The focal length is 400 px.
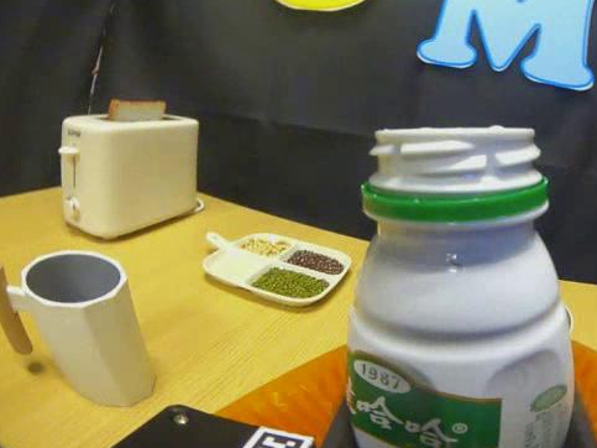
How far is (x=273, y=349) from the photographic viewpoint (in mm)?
340

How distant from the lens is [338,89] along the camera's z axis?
2.373 feet

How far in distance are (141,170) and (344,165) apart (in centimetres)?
37.5

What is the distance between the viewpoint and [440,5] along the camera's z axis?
608 millimetres

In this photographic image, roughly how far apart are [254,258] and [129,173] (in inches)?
8.93

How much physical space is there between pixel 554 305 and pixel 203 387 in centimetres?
27.5

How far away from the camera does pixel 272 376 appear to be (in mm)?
302

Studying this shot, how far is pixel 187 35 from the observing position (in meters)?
0.849

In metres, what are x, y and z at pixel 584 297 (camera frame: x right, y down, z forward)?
(0.379, 0.131, 0.450)

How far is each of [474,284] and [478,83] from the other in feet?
2.219

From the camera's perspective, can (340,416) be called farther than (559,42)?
No

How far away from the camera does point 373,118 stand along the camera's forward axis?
27.84 inches

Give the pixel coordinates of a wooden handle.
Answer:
[6,308]

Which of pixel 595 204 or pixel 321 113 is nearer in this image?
pixel 595 204

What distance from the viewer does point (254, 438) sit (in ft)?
0.265

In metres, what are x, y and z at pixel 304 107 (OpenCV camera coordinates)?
(0.002, -0.253, 0.758)

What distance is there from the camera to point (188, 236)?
0.596m

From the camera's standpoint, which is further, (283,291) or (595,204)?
(595,204)
